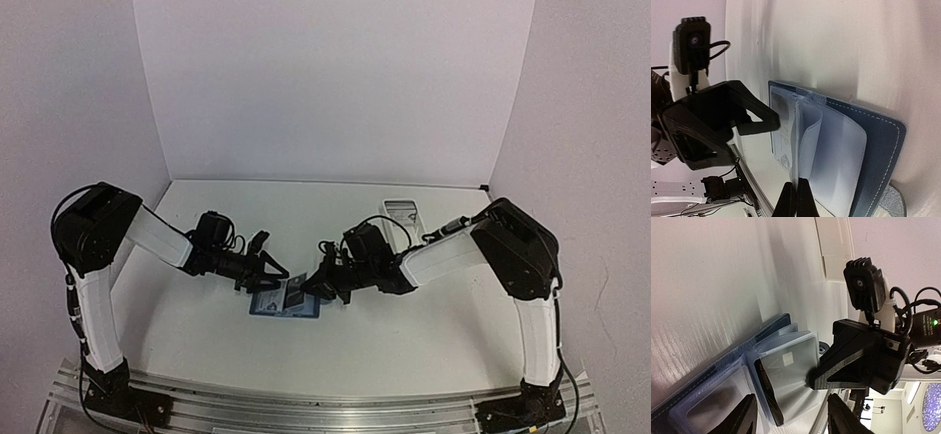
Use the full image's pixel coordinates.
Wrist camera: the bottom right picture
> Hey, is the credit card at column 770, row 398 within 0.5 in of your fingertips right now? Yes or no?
no
